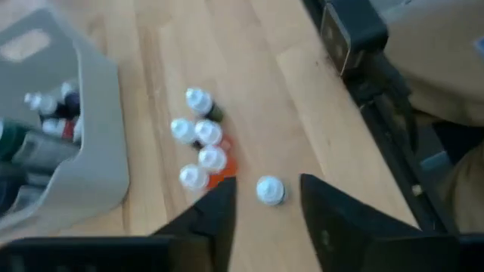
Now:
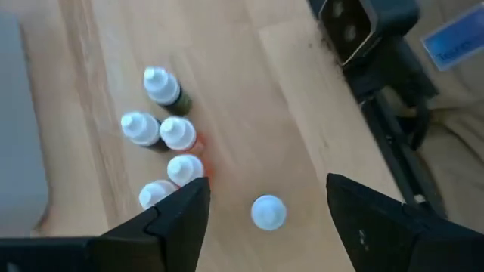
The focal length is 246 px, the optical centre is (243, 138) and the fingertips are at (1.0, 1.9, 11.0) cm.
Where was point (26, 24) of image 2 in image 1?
[121, 67]
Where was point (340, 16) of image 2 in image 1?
[332, 38]
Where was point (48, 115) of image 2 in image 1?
[130, 127]
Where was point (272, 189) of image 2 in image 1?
[281, 177]
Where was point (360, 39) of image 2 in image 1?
[344, 56]
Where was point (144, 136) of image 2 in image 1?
[186, 137]
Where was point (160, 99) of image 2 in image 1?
[198, 111]
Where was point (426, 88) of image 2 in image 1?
[401, 90]
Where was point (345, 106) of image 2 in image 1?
[346, 110]
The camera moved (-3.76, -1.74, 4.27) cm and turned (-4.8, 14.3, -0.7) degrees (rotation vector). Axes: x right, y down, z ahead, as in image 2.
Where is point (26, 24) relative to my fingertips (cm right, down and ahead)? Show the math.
Match in image 1: (121, 67)
Lens distortion: small
Corrected for the turn = (121, 67) rotated by (4.8, -14.3, 0.7) degrees = (27, 26)
Disparity in y = 26 - 24 = 2 px, too small to triangulate
Depth: about 19.6 cm
Right of the camera: about -17.5 cm
Down from the camera: about -9.2 cm
Offset = (right, down, depth) - fingertips = (-17.5, -9.2, 19.6) - (1.0, 1.9, 11.0) = (-18.5, -11.1, 8.6) cm
Is that point where the fingertips would close? no
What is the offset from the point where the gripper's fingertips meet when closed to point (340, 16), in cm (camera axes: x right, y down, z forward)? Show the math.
Match in image 1: (332, 38)
Lens distortion: small
Corrected for the turn = (332, 38) rotated by (4.8, -14.3, 0.7) degrees = (270, 20)
Disparity in x = 270 - 340 = -70 px
Pixels from centre = 270 - 243 = 27 px
Depth = (focal length * move right - pixels from centre * move ahead) / disparity = (246 * (-3.76) - 27 * 4.27) / (-70) = (-924.96 - 115.29) / (-70) = -1040.25 / (-70) = 14.9 cm
Right of the camera = (x - centre x) * depth / focal length = (340 - 243) * 14.9 / 246 = 5.9 cm
Down from the camera = (y - centre y) * depth / focal length = (16 - 138) * 14.9 / 246 = -7.4 cm
Offset = (right, down, depth) - fingertips = (5.9, -7.4, 14.9) - (1.0, 1.9, 11.0) = (4.9, -9.3, 3.9) cm
Is that point where the fingertips would close? no
